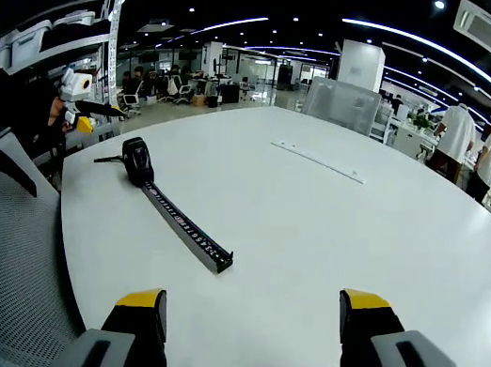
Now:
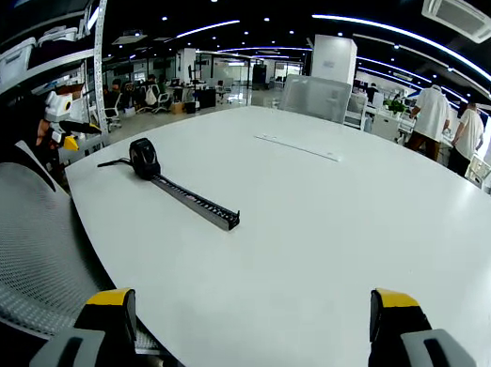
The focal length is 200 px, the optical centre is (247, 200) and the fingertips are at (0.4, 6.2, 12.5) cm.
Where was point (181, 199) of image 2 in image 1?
[168, 219]
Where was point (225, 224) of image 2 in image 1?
[213, 266]
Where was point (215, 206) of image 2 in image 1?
[206, 238]
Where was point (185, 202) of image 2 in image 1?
[172, 225]
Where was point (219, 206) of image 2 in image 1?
[210, 239]
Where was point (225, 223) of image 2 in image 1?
[214, 264]
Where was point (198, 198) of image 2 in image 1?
[188, 222]
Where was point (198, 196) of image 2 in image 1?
[188, 219]
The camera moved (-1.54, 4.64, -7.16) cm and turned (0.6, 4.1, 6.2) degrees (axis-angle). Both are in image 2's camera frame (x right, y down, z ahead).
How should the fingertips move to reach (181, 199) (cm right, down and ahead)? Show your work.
In image 1: (168, 219)
Lens distortion: small
With the camera's turn undone = (168, 219) rotated by (-0.6, -4.1, -6.2) degrees = (154, 231)
Shift in y = 231 - 199 = 32 px
Pixels from centre = 231 - 200 = 31 px
Depth = (focal length * move down - pixels from centre * move ahead) / shift = (200 * 4.64 - 31 * (-7.16)) / 32 = (928 - (-221.96)) / 32 = 1149.96 / 32 = 35.9 cm
Right of the camera ≈ -12.4 cm
Down from the camera ≈ -0.1 cm
From the fingertips = (right, down, depth) - fingertips = (-12.4, -0.1, 35.9) - (0.4, 6.2, 12.5) = (-12.8, -6.3, 23.4) cm
If I closed now, would that point be between the fingertips? no
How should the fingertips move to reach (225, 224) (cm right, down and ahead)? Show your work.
In image 1: (213, 266)
Lens distortion: small
With the camera's turn undone = (213, 266) rotated by (-0.6, -4.1, -6.2) degrees = (206, 273)
Shift in y = 273 - 224 = 49 px
Pixels from centre = 273 - 200 = 73 px
Depth = (focal length * move down - pixels from centre * move ahead) / shift = (200 * 4.64 - 73 * (-7.16)) / 49 = (928 - (-522.68)) / 49 = 1450.68 / 49 = 29.6 cm
Right of the camera ≈ -3.3 cm
Down from the camera ≈ 3.7 cm
From the fingertips = (right, down, depth) - fingertips = (-3.3, 3.7, 29.6) - (0.4, 6.2, 12.5) = (-3.7, -2.5, 17.1) cm
If I closed now, would that point be between the fingertips? no
